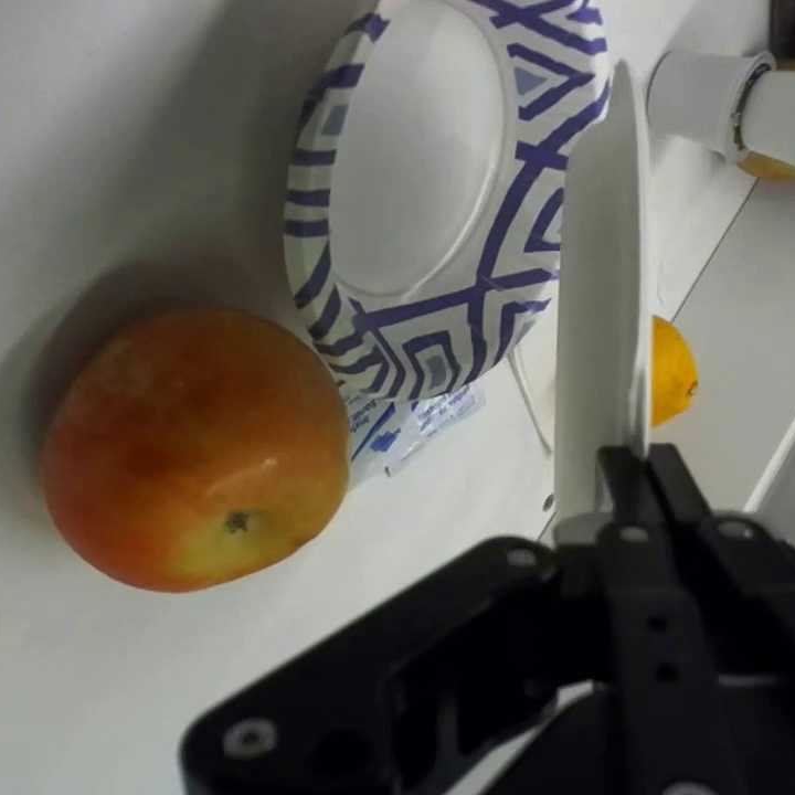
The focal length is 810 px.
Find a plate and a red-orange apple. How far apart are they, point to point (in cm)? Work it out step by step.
Plate: at (533, 221), depth: about 34.0 cm
Red-orange apple: at (197, 453), depth: about 19.6 cm
Offset in the image plane: about 12.5 cm
Depth offset = 34.0 - 19.6 = 14.4 cm
Straight-line distance = sqrt(offset in the image plane^2 + depth offset^2) = sqrt(12.5^2 + 14.4^2) = 19.1 cm
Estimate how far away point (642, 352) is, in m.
0.17
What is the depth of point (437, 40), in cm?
27.4
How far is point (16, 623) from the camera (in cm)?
23.7
